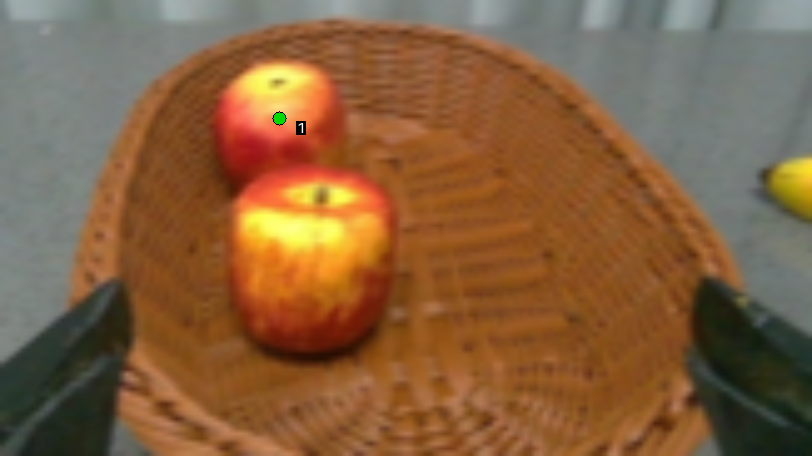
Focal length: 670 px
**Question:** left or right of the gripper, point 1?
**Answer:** left

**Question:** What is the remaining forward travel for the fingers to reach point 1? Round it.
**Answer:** 22 cm

